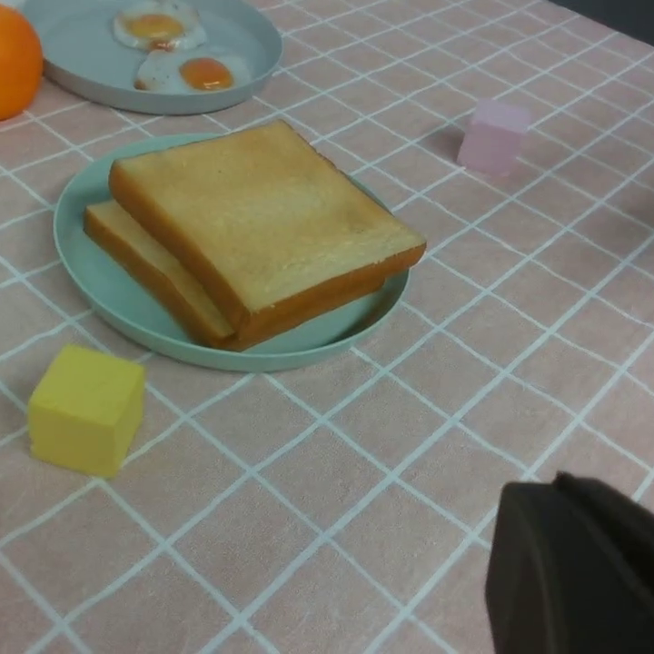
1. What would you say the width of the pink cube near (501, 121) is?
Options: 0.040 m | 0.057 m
0.040 m
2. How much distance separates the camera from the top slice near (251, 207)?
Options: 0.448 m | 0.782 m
0.448 m
